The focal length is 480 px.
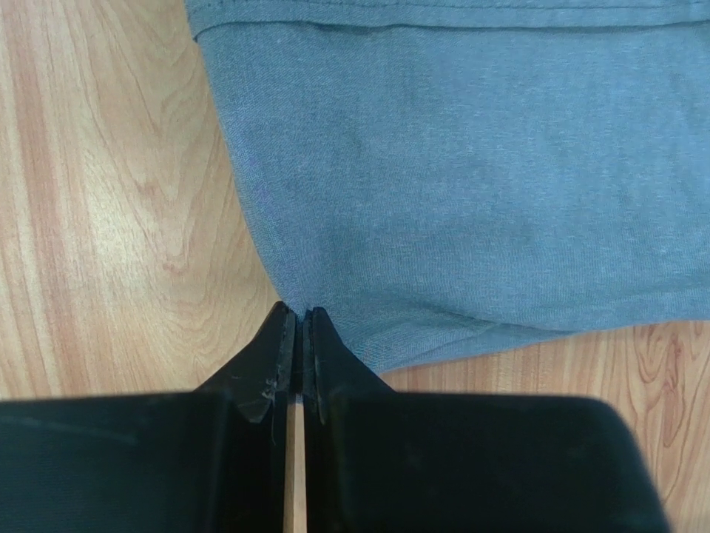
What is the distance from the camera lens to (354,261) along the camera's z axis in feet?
0.573

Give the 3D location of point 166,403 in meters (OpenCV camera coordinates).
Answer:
(-0.014, 0.010, 0.033)

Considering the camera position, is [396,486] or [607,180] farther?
[607,180]

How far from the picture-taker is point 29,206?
0.145 m

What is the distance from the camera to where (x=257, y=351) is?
0.104m

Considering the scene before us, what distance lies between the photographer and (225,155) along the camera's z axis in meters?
0.157

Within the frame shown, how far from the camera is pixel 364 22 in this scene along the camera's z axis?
15.7 centimetres

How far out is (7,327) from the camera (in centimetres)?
15.2

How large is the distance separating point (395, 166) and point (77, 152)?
107 millimetres

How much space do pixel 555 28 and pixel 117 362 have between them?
0.196 metres

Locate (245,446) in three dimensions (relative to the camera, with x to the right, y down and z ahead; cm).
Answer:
(-1.0, 1.7, 4.3)

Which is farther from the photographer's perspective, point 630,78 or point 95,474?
point 630,78

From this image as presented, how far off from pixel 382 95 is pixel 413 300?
0.245 ft

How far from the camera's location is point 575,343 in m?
0.210

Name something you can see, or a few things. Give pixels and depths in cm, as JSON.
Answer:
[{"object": "cloth", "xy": [524, 167], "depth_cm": 18.3}]

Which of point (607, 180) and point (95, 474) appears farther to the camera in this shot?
point (607, 180)

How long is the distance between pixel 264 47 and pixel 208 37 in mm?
18

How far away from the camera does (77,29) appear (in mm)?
138
